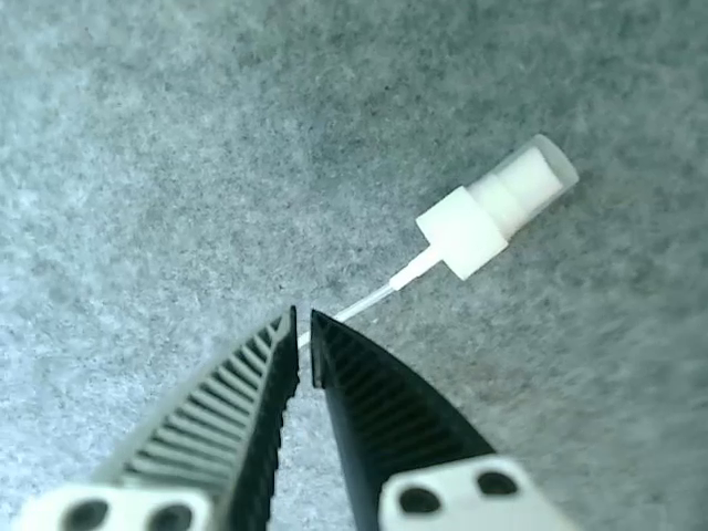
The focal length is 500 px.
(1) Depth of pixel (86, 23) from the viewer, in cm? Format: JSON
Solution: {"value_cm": 12.4}
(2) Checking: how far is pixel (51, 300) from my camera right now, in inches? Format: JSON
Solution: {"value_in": 6.2}
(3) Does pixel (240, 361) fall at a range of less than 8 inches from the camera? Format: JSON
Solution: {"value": true}
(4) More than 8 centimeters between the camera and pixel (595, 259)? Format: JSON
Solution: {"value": true}
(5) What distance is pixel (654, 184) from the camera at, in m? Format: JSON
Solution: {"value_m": 0.150}
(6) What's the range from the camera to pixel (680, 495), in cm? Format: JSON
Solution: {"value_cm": 21.3}
